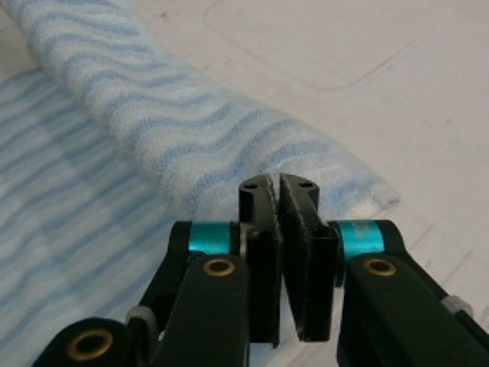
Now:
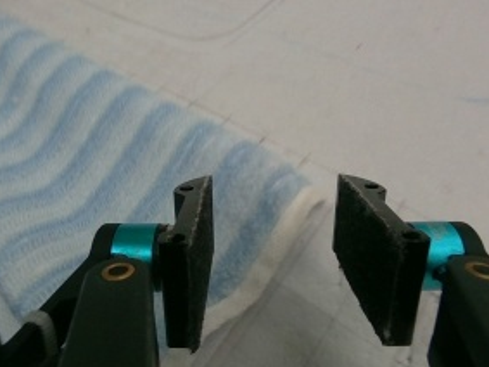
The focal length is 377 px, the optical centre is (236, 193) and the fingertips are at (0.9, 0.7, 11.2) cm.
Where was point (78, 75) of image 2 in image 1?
[224, 101]
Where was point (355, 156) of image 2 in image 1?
[436, 208]
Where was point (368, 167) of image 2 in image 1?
[446, 219]
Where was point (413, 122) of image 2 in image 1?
[486, 191]
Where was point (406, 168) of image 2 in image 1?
[477, 226]
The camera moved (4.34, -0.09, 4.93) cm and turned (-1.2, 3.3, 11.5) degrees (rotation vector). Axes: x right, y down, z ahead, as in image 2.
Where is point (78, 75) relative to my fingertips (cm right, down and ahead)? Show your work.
Match in image 1: (224, 101)
Lens distortion: small
Without the rotation = (224, 101) rotated by (1.2, -3.3, -11.5) degrees = (183, 99)
Disparity in x = 183 − 78 = 105 px
Pixels from centre = 183 − 236 = -53 px
Depth = (focal length × move right − pixels from centre × move ahead) / disparity = (377 × 4.34 − (-53) × 4.93) / 105 = (1636.18 − (-261.29)) / 105 = 1897.47 / 105 = 18.1 cm
Right of the camera = (x − centre x) × depth / focal length = (78 − 236) × 18.1 / 377 = -7.6 cm
Down from the camera = (y − centre y) × depth / focal length = (75 − 193) × 18.1 / 377 = -5.7 cm
From the fingertips = (right, down, depth) − fingertips = (-7.6, -5.7, 18.1) − (0.9, 0.7, 11.2) = (-8.5, -6.4, 6.9) cm
Between the fingers? no
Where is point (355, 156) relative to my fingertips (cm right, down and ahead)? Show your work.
Match in image 1: (436, 208)
Lens distortion: small
Without the rotation = (436, 208) rotated by (1.2, -3.3, -11.5) degrees = (407, 163)
Disparity in x = 407 − 355 = 52 px
Pixels from centre = 407 − 236 = 171 px
Depth = (focal length × move right − pixels from centre × move ahead) / disparity = (377 × 4.34 − 171 × 4.93) / 52 = (1636.18 − 843.03) / 52 = 793.15 / 52 = 15.3 cm
Right of the camera = (x − centre x) × depth / focal length = (355 − 236) × 15.3 / 377 = 4.8 cm
Down from the camera = (y − centre y) × depth / focal length = (156 − 193) × 15.3 / 377 = -1.5 cm
From the fingertips = (right, down, depth) − fingertips = (4.8, -1.5, 15.3) − (0.9, 0.7, 11.2) = (3.9, -2.2, 4.1) cm
Between the fingers? no
